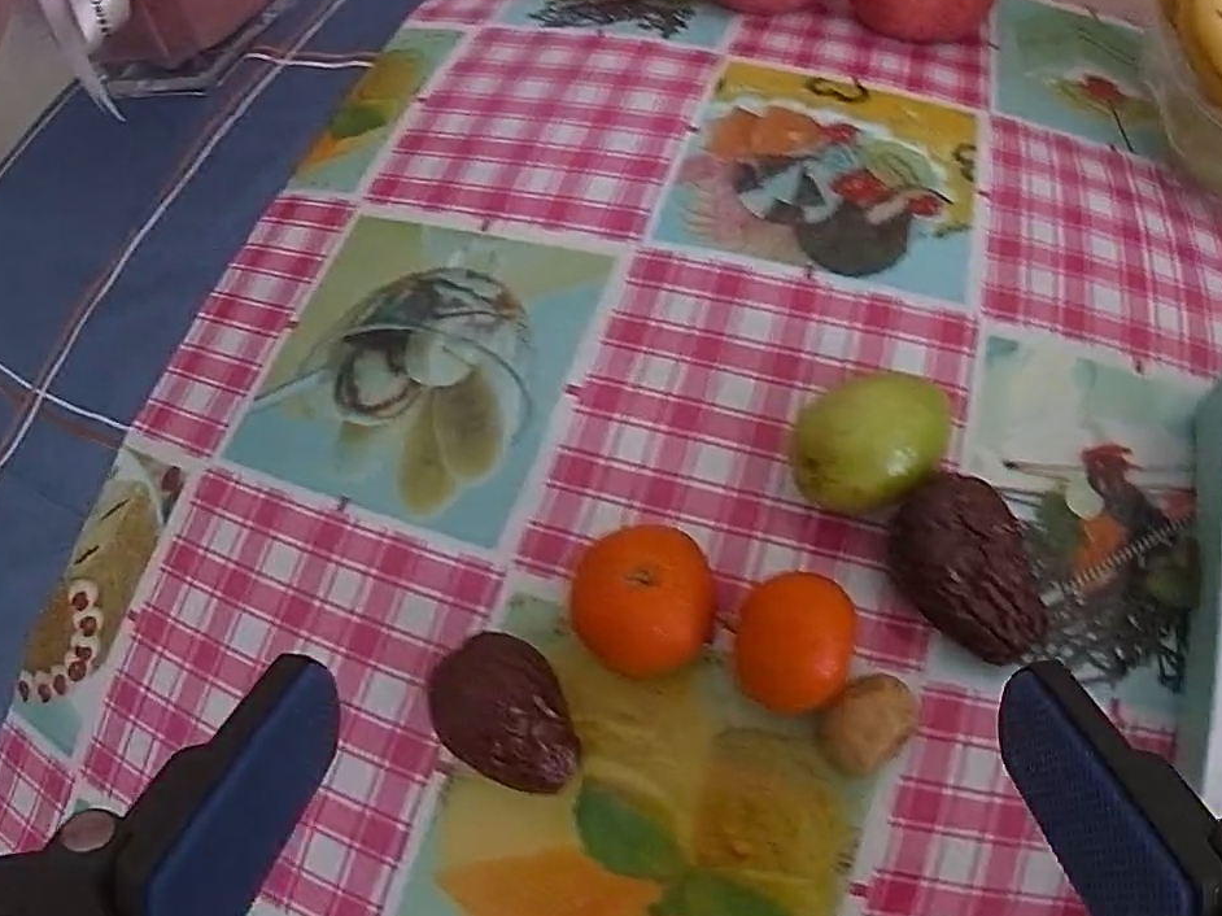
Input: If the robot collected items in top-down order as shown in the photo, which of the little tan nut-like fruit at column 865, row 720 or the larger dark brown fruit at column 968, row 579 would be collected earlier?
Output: The larger dark brown fruit.
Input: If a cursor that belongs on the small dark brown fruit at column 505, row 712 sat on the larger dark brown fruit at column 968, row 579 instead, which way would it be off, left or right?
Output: Right.
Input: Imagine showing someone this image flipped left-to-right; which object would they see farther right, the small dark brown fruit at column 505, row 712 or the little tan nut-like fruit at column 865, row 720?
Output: The small dark brown fruit.
